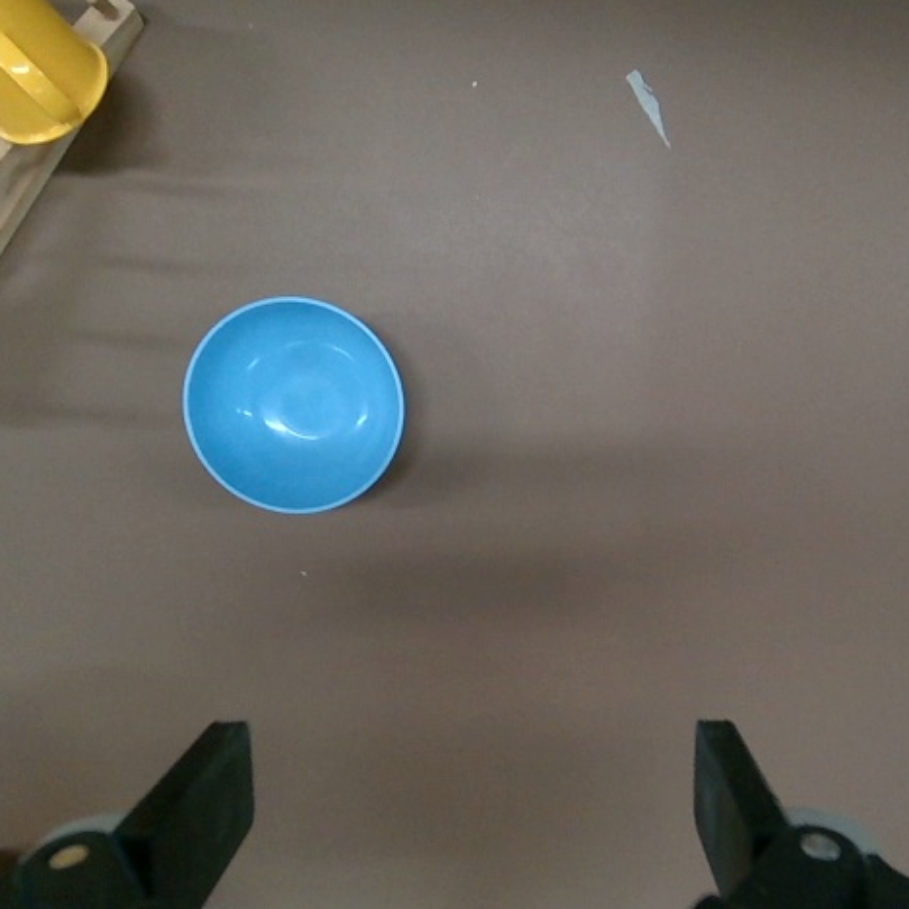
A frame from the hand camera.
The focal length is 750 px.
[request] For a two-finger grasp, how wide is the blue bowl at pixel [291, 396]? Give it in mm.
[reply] It measures about 134 millimetres.
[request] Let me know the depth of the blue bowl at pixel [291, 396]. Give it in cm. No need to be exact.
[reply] About 50 centimetres from the camera.
